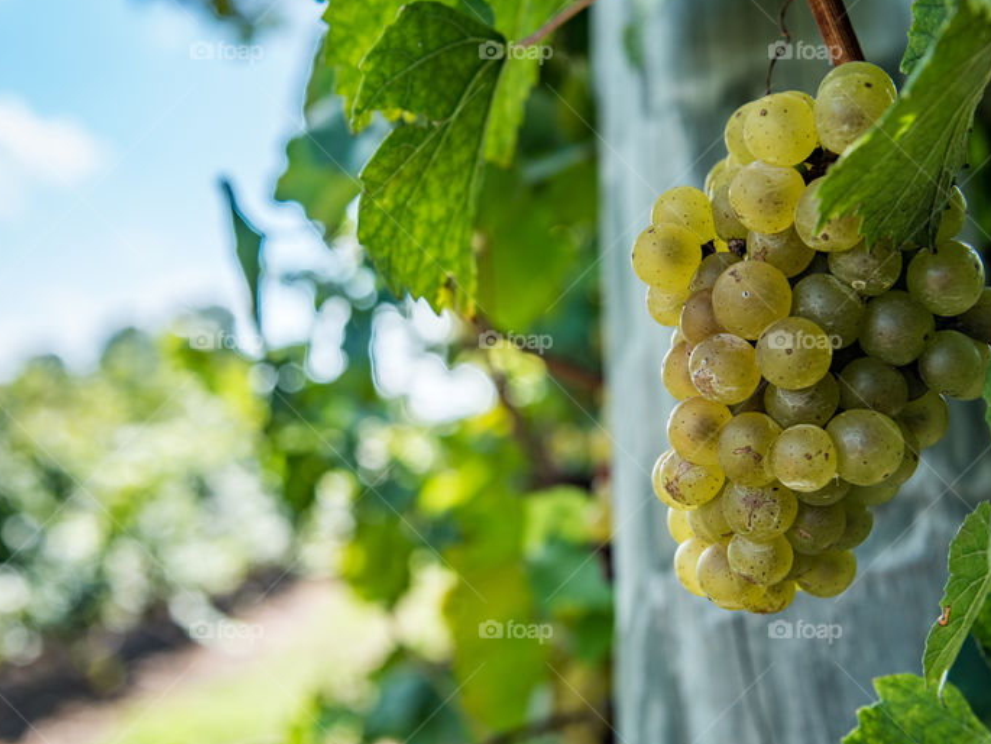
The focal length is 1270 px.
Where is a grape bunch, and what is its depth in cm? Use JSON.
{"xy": [802, 349], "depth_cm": 22.7}
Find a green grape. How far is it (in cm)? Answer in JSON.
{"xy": [946, 278], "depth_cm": 22.7}
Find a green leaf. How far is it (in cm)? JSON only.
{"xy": [427, 151], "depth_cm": 29.6}
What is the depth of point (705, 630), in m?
0.372
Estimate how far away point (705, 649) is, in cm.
37.1
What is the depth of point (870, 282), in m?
0.232
